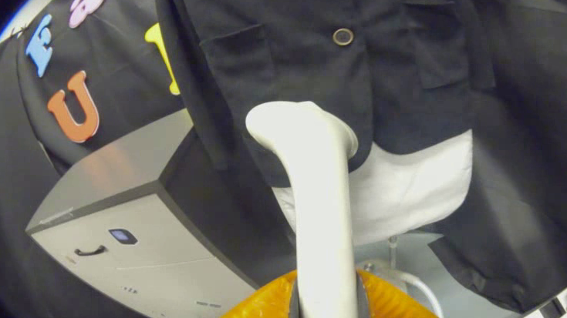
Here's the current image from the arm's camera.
[request] Any idea how far the white mannequin torso at (411, 187) is from the grey cabinet at (142, 229)? Give it in centimetres.
[reply] 39.8 cm.
[request] Any idea how far the garment steamer at (319, 223) is from the jacket at (326, 38)? Give it in centimetres.
[reply] 23.4 cm.
[request] Any idea how far pixel (264, 38) is from pixel (258, 31)? Give it in centimetres.
[reply] 1.3 cm.
[request] Any idea how far pixel (472, 294) is from pixel (160, 236)? Give it in centimetres.
[reply] 113.0 cm.
